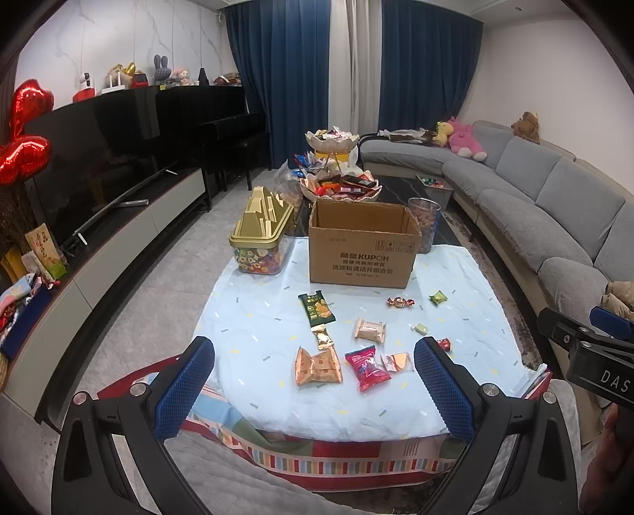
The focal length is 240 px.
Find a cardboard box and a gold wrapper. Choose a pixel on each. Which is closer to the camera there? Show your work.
Cardboard box: pixel (359, 244), depth ≈ 48.6 cm
Gold wrapper: pixel (324, 340), depth ≈ 43.8 cm
Depths: 43.8 < 48.6
Answer: gold wrapper
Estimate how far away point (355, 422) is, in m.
0.320
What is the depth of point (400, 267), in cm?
51.2
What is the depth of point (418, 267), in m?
0.613
